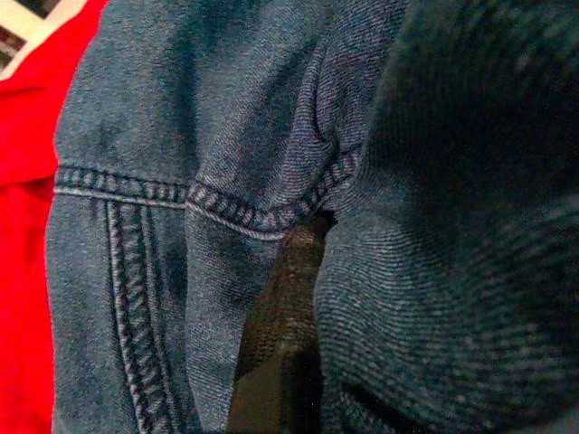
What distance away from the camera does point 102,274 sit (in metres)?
0.104

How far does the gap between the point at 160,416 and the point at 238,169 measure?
7.0cm

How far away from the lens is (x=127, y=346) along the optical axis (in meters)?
0.100

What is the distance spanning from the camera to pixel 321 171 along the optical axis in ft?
0.320

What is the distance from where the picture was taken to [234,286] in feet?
0.327

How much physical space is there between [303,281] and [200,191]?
4.6cm

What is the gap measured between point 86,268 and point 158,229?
23mm

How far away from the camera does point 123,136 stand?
10.8cm

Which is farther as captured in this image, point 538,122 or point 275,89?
point 275,89

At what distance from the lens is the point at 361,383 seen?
0.182 ft

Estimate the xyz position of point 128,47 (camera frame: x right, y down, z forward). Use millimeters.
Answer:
(-48, -50, 109)

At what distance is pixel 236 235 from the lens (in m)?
0.102

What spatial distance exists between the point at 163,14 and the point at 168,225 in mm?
62

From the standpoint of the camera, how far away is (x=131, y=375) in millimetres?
99

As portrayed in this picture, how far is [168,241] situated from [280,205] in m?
0.035

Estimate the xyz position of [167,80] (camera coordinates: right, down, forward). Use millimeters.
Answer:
(-36, -40, 108)

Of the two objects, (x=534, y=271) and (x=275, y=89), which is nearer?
(x=534, y=271)

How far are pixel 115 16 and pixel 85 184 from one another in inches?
2.08

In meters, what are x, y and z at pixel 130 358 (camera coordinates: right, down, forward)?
(-0.044, 0.038, 0.100)

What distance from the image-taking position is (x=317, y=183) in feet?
0.324

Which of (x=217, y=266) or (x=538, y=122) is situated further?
(x=217, y=266)
